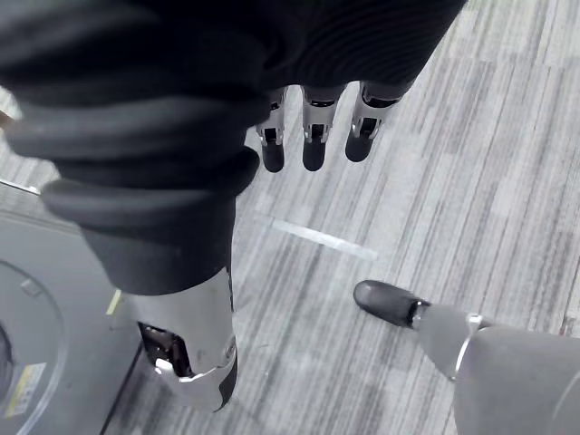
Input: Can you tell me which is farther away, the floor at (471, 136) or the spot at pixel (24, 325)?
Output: For the floor at (471, 136) versus the spot at pixel (24, 325), the deeper object is the floor at (471, 136).
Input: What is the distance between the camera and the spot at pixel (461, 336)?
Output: The picture puts the spot at pixel (461, 336) at a depth of 28.4 cm.
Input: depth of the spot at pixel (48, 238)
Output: Relative to the camera, the spot at pixel (48, 238) sits at a depth of 41.9 cm.
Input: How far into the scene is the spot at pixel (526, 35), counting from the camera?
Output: The camera depth at the spot at pixel (526, 35) is 62.1 cm.
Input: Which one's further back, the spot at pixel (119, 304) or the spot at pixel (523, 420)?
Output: In terms of distance to the camera, between the spot at pixel (119, 304) and the spot at pixel (523, 420) the larger belongs to the spot at pixel (119, 304).
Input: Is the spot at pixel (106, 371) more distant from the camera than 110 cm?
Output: No
